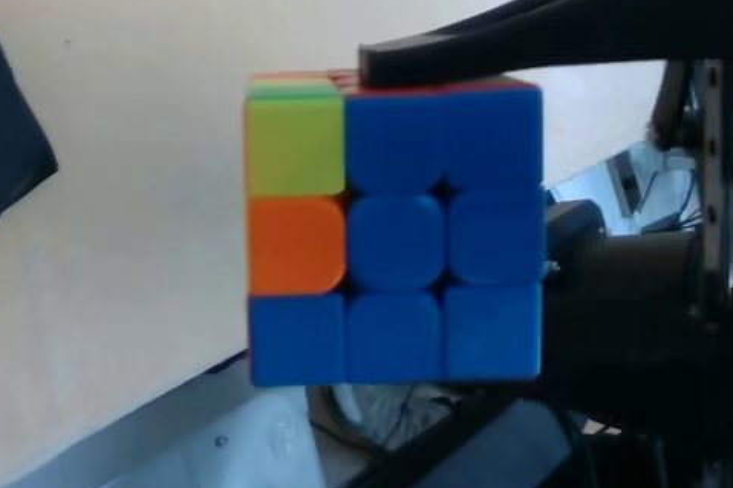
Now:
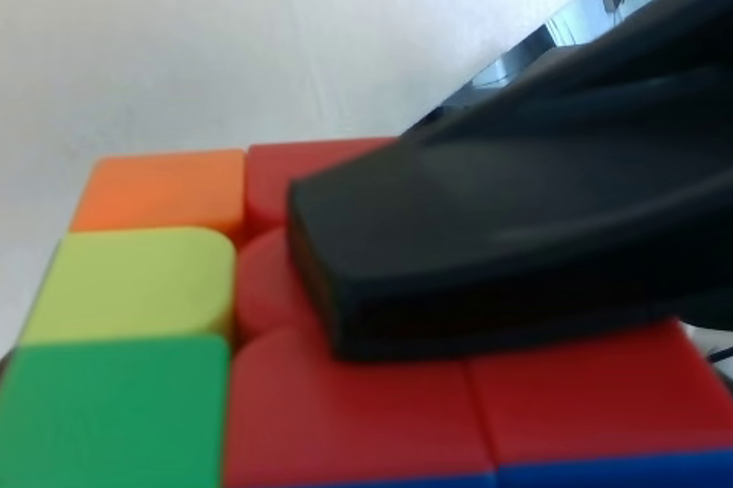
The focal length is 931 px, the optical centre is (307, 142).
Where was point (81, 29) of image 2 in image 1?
[166, 111]
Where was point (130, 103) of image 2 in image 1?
[196, 177]
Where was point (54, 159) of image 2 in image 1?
[129, 210]
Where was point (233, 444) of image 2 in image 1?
moved
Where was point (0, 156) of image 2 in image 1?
[89, 198]
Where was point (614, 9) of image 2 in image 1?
[629, 215]
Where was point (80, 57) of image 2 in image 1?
[162, 132]
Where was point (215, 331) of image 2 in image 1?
moved
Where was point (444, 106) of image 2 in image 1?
hidden
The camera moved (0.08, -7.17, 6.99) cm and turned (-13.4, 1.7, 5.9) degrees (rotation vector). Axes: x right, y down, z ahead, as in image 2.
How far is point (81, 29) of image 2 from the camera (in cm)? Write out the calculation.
In image 1: (166, 111)
Lens distortion: small
With the camera's turn undone = (166, 111) rotated by (13.4, -1.7, -5.9) degrees = (118, -96)
Parallax in y = -96 − 29 = -125 px
Pixels from centre = -96 − 142 = -238 px
Depth = (focal length × move down − pixels from centre × move ahead) / parallax = (931 × (-7.17) − (-238) × 6.99) / (-125) = (-6675.27 − (-1663.62)) / (-125) = -5011.65 / (-125) = 40.1 cm
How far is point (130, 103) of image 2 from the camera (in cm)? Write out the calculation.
In image 1: (196, 177)
Lens distortion: small
With the camera's turn undone = (196, 177) rotated by (13.4, -1.7, -5.9) degrees = (158, -30)
Parallax in y = -30 − 103 = -133 px
Pixels from centre = -30 − 142 = -172 px
Depth = (focal length × move down − pixels from centre × move ahead) / parallax = (931 × (-7.17) − (-172) × 6.99) / (-133) = (-6675.27 − (-1202.28)) / (-133) = -5472.99 / (-133) = 41.2 cm
